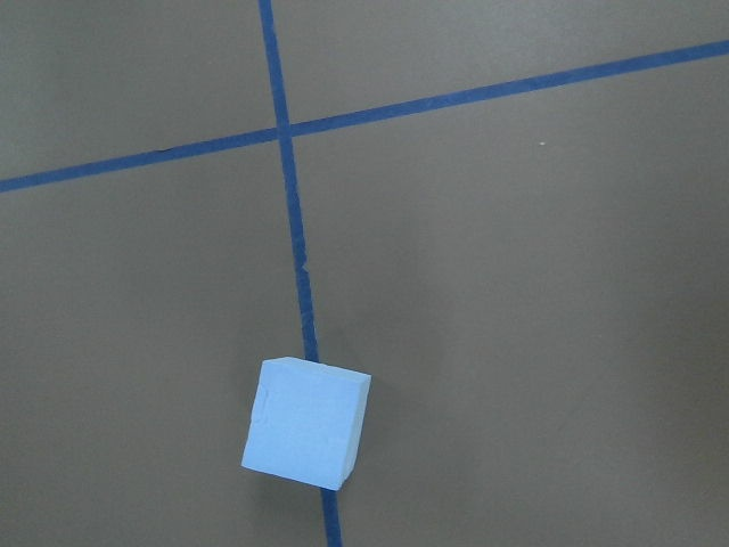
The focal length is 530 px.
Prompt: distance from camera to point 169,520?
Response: Roughly 14.4 inches.

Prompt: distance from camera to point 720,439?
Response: Roughly 12.9 inches.

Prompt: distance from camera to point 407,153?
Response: Roughly 14.9 inches.

